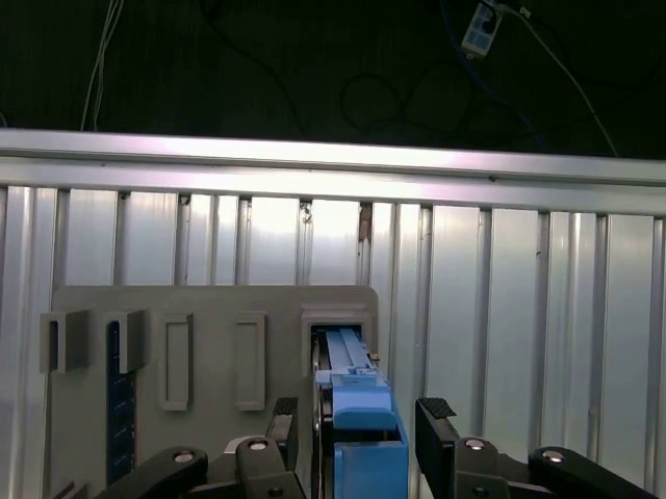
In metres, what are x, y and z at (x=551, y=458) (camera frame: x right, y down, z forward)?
(0.058, 0.054, 0.108)

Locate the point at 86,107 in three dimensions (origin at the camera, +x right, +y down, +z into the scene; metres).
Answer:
(-0.659, -0.400, 1.101)

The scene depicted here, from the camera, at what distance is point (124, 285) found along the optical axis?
0.885 feet

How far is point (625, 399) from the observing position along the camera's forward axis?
27.6 cm

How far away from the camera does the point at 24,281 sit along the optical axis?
0.268m

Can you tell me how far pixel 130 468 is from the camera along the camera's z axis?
0.254 metres

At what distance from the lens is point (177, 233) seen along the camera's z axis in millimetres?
273

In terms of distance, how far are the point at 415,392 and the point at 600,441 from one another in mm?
129

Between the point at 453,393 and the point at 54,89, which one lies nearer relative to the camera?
the point at 453,393

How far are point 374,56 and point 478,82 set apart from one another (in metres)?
0.292

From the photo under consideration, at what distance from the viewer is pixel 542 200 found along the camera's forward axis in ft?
0.904

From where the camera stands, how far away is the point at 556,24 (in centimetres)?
112.6

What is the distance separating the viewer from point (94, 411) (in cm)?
25.9

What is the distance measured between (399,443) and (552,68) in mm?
1295

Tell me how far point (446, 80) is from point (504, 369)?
3.358ft

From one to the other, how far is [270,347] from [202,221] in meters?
0.094

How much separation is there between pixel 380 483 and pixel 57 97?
52.52 inches

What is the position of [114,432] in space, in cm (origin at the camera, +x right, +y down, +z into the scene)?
(-12.7, 10.5, 24.1)

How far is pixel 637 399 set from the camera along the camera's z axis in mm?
276

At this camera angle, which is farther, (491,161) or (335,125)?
(335,125)

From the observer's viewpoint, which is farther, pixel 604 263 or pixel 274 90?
pixel 274 90
